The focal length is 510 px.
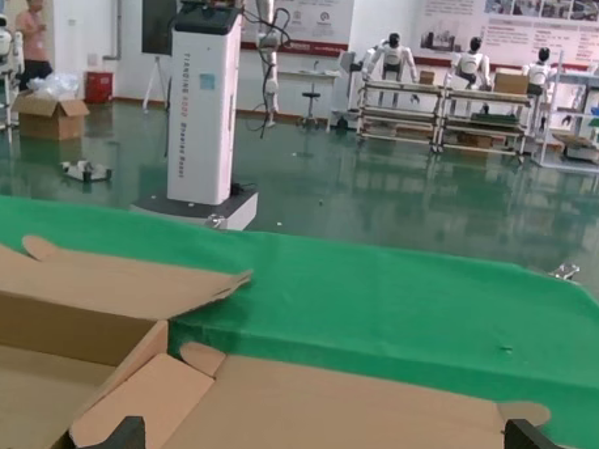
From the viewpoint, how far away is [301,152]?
5.42 m

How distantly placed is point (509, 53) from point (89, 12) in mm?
5350

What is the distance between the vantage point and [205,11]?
8.238ft

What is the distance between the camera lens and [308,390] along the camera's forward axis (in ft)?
1.46

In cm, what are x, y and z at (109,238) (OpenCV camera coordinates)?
(-27.9, 2.1, 74.4)

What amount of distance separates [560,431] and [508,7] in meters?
6.69

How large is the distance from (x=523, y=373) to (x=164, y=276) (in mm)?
414

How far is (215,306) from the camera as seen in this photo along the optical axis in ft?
1.87

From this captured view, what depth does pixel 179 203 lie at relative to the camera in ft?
8.68

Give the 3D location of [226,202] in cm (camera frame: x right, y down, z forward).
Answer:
(-39.5, -12.1, 277.5)

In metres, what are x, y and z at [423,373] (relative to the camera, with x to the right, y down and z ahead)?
(0.118, 0.142, 0.494)

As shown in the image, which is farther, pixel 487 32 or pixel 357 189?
pixel 487 32

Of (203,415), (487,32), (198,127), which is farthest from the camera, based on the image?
(487,32)

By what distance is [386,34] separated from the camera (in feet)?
20.93

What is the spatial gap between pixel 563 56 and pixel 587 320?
21.657 ft

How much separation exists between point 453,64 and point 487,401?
246.50 inches

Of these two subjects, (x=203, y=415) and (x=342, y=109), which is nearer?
(x=203, y=415)

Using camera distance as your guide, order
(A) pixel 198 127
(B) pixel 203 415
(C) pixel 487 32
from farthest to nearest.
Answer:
1. (C) pixel 487 32
2. (A) pixel 198 127
3. (B) pixel 203 415

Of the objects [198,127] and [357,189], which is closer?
[198,127]

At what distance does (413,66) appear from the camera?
20.254 feet

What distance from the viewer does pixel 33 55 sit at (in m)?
5.62

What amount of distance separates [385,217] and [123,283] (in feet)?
10.60

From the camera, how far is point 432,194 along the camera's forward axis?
442.4 cm
